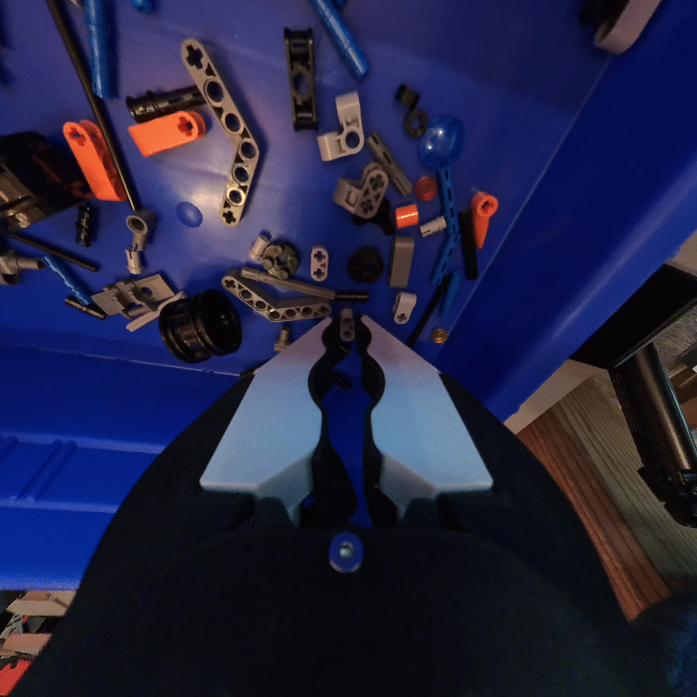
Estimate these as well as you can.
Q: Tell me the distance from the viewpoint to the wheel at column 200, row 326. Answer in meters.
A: 0.120
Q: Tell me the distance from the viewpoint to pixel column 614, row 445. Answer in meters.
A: 0.349
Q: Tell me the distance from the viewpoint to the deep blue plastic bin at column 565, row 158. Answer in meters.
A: 0.102
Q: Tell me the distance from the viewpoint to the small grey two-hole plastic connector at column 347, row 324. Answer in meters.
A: 0.142
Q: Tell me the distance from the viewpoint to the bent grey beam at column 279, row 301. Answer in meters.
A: 0.142
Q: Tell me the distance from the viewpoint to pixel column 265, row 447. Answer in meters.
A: 0.071
